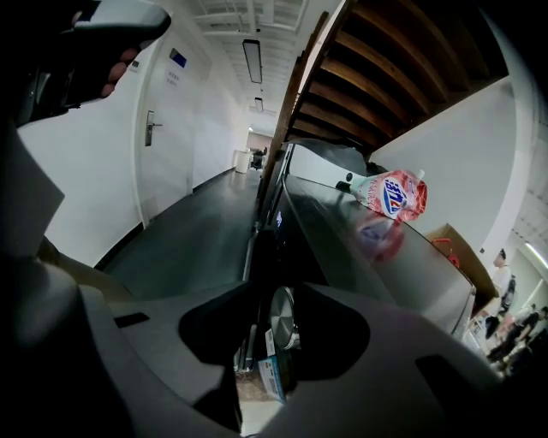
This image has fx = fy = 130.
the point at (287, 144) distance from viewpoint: 0.9 metres
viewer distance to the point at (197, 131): 1.6 metres
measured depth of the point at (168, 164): 1.2 metres
